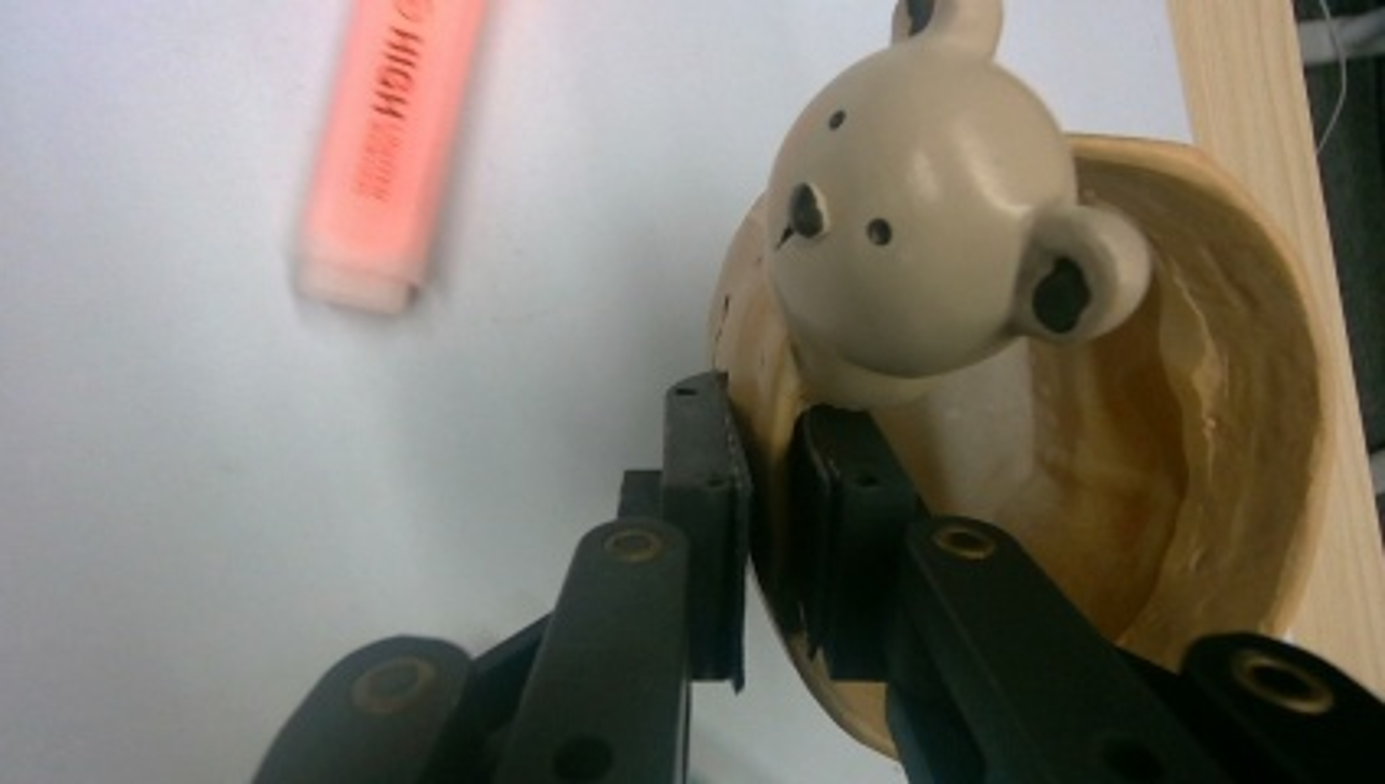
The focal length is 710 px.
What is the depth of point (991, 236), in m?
0.066
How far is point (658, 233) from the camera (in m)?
0.180
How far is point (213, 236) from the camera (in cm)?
15.0
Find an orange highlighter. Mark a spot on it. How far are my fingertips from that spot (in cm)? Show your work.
Where the fingertips would meet: pixel (747, 432), depth ~ 11.2 cm
Orange highlighter: pixel (409, 40), depth ~ 14.8 cm
Forward = object depth - fingertip depth = 14.8 - 11.2 = 3.6 cm
Right of the fingertips ~ -6.8 cm
Down from the fingertips ~ -8.0 cm
Total distance = sqrt(forward**2 + right**2 + down**2) = sqrt(3.6**2 + (-6.8)**2 + (-8.0)**2) = 11.1 cm
